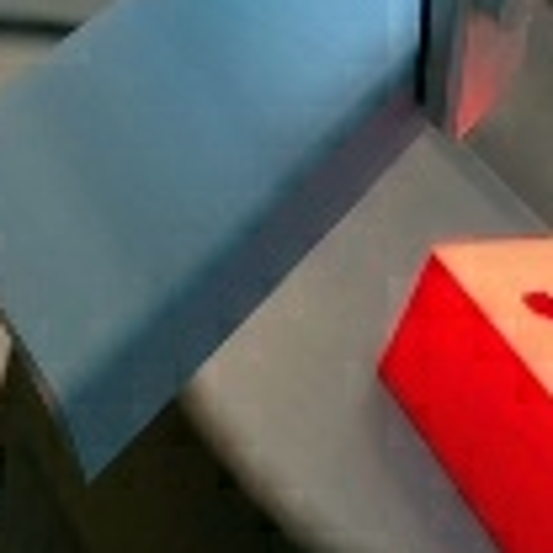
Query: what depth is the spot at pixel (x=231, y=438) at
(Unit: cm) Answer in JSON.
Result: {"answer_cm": 19.5}
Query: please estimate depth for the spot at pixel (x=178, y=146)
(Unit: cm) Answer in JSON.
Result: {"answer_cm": 17.3}
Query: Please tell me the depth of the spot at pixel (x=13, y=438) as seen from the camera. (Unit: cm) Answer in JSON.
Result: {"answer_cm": 23.6}
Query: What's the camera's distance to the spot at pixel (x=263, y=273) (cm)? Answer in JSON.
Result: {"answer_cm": 18.3}
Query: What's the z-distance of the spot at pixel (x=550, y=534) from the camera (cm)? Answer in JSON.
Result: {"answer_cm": 30.1}
